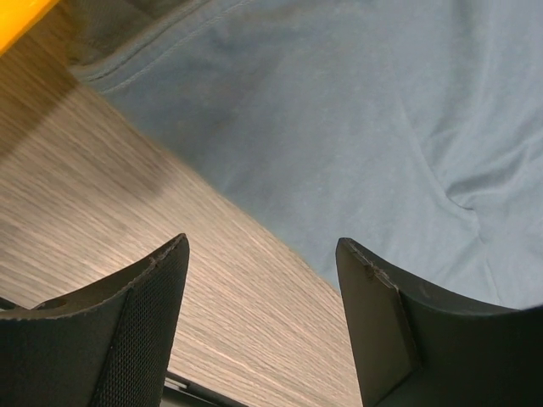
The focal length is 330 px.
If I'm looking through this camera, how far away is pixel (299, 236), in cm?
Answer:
Estimated at 21.5cm.
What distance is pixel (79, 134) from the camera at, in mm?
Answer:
Pixel (79, 134) sits about 141mm away.
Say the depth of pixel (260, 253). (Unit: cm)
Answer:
21.1cm from the camera.
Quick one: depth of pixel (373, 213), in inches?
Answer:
Maybe 9.2in.
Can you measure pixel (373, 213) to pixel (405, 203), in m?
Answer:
Approximately 0.029m.
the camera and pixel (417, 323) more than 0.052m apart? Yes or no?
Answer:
yes
